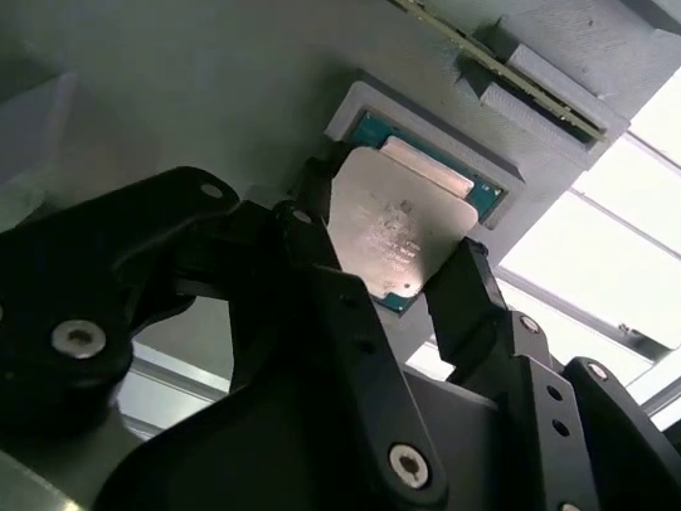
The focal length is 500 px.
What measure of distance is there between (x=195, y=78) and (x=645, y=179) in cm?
14.3

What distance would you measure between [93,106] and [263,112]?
50 millimetres

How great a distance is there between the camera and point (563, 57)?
13.1 centimetres

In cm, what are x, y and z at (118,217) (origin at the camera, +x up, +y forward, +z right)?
(0.7, 8.6, -3.8)

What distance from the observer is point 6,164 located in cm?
13.4

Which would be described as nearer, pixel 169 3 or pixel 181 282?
pixel 181 282

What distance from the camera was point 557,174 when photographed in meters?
0.149

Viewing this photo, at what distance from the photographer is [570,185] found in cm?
15.8

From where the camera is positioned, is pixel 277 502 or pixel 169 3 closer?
pixel 277 502

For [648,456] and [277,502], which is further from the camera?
[648,456]

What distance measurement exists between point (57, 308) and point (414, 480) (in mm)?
50

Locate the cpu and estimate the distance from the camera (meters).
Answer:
(397, 232), 0.143 meters

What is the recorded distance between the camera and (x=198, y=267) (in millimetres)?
103

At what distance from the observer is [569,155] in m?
0.123

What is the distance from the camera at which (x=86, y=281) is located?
0.071m

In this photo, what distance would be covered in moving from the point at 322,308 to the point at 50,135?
0.379ft

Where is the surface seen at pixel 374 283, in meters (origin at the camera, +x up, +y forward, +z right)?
(-0.009, 0.154, 0.011)

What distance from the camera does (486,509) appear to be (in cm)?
6.9
